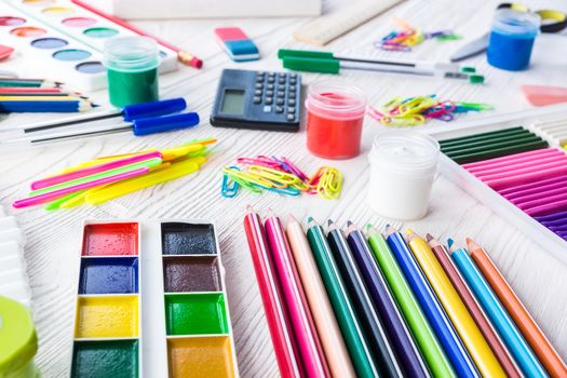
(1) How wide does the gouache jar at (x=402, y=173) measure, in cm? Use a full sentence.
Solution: The breadth of the gouache jar at (x=402, y=173) is about 3.3 cm.
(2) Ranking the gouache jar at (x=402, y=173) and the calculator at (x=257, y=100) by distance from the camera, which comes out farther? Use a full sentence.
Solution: For the gouache jar at (x=402, y=173) versus the calculator at (x=257, y=100), the deeper object is the calculator.
